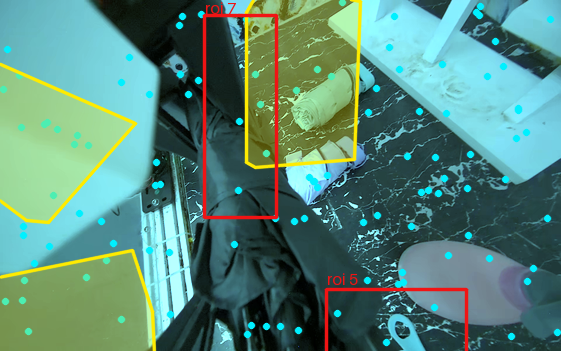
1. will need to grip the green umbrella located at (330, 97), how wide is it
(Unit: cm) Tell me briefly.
Best guess: 5.7 cm.
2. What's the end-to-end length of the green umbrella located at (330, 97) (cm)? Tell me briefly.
About 16.8 cm, I think.
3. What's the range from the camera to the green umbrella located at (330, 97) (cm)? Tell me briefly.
That's 34.4 cm.
